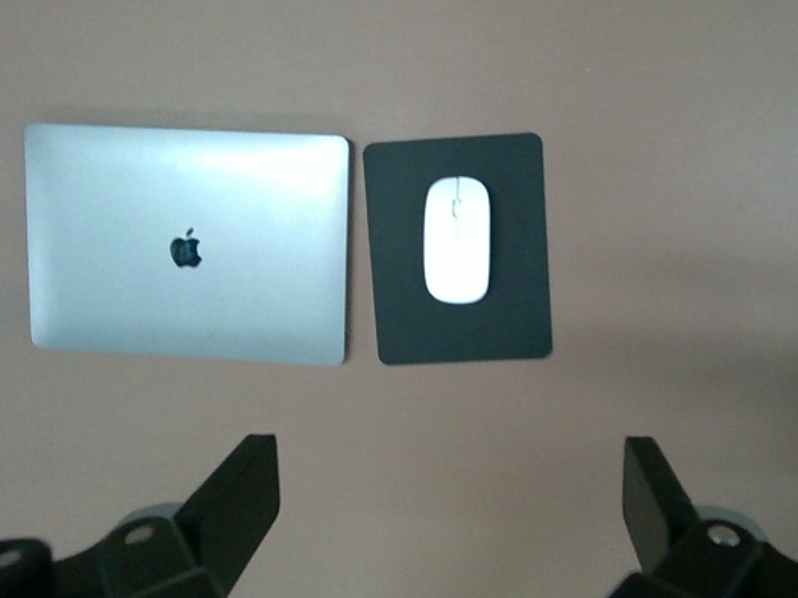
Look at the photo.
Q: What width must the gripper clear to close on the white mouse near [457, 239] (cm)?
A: 5.8 centimetres
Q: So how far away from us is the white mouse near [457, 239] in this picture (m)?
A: 0.526 metres
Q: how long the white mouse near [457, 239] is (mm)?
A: 116 millimetres
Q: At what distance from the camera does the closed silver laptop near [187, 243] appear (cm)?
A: 54.7 centimetres
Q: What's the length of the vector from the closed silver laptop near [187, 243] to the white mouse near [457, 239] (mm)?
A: 254 millimetres
